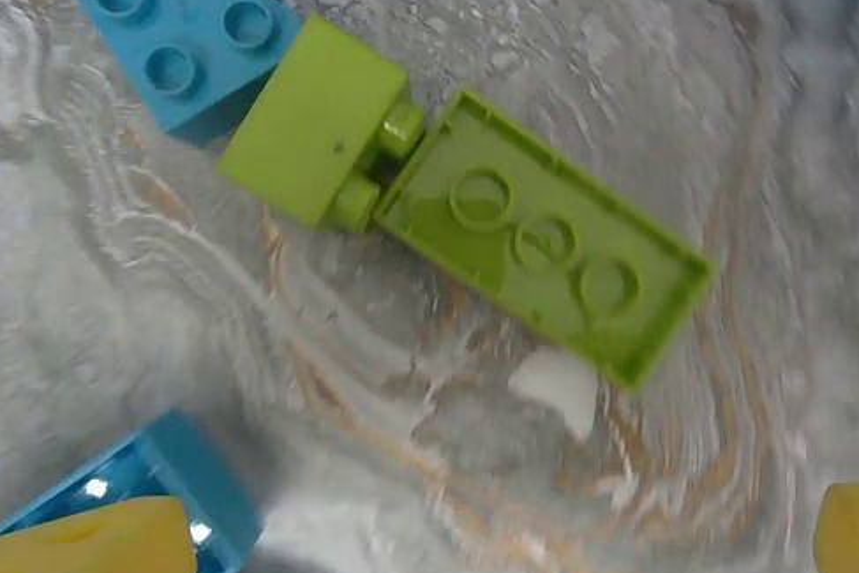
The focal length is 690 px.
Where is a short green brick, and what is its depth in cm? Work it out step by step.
Position in the image: (309, 120)
Edge pixels: (282, 210), (377, 54)
Size in the image = sqrt((377 - 282)^2 + (210 - 54)^2) = 183 px
Actual size ≈ 3.1 cm
Depth = focal length * actual size / size in the image = 690 * 3.1 / 183 = 11.7 cm
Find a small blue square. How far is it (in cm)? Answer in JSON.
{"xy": [186, 6], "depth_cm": 12.4}
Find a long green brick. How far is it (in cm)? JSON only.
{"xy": [538, 235], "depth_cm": 13.9}
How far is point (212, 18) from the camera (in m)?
0.125
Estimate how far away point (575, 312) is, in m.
0.140
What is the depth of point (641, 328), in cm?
14.1
